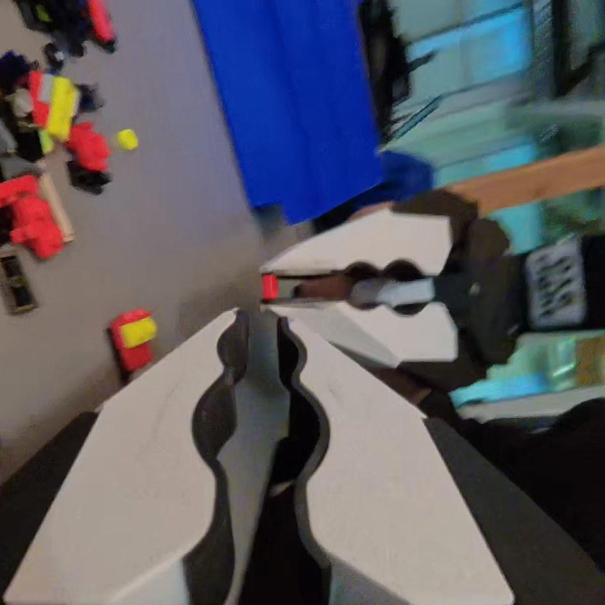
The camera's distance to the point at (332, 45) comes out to 0.37 meters.
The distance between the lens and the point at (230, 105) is 0.39 meters.
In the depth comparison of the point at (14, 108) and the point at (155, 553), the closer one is the point at (155, 553).
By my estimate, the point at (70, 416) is 0.14 meters from the camera.
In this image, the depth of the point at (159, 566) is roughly 0.06 meters.
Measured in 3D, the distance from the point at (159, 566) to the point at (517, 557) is 0.05 meters.
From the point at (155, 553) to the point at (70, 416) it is 0.09 meters.
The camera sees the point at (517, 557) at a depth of 0.07 meters.
